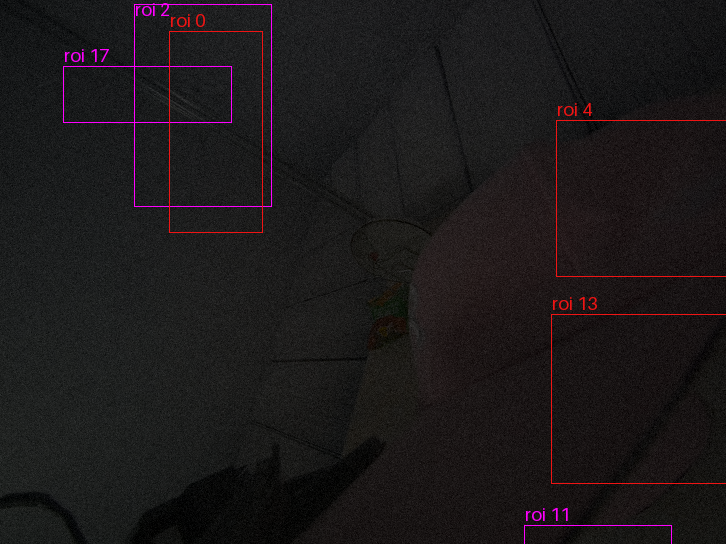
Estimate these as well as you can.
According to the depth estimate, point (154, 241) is 61.2 cm from the camera.
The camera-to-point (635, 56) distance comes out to 37.1 cm.
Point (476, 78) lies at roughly 45.8 cm from the camera.
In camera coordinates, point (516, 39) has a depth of 40.6 cm.
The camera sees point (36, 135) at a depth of 54.5 cm.
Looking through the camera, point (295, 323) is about 72.7 cm away.
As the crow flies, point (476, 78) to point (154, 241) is 64.0 cm.
